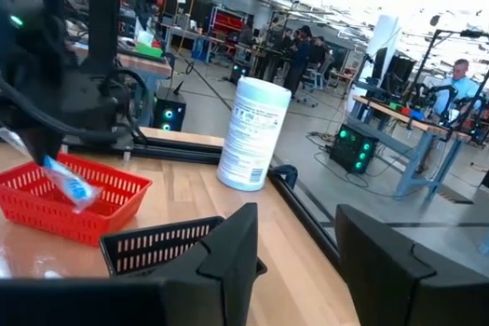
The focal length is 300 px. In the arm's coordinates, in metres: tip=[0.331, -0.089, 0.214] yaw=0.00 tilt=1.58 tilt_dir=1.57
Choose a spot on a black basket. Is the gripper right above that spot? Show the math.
Black basket: at (137, 250)
Going straight down, the gripper lands: below the picture
Error right in the picture ≈ -0.121 m
Error up in the picture ≈ 0.198 m
Picture right, in the arm's axes = (cos(yaw), sin(yaw)) = (cos(0.00), sin(0.00)) = (1.000, 0.000)
Picture up, in the arm's axes = (-sin(yaw), cos(yaw)) = (0.000, 1.000)
Move = error right × picture right + error up × picture up = -0.121 × (1.000, 0.000) + 0.198 × (0.000, 1.000) = (-0.121, 0.198) m
Goal = tip + move = (0.331, -0.089) + (-0.121, 0.198) = (0.210, 0.109) m
Distance to move = √((-0.121)² + 0.198²) = 0.232 m
Lined up (within 0.02 m)? 0.232 ≥ 0.02, so no
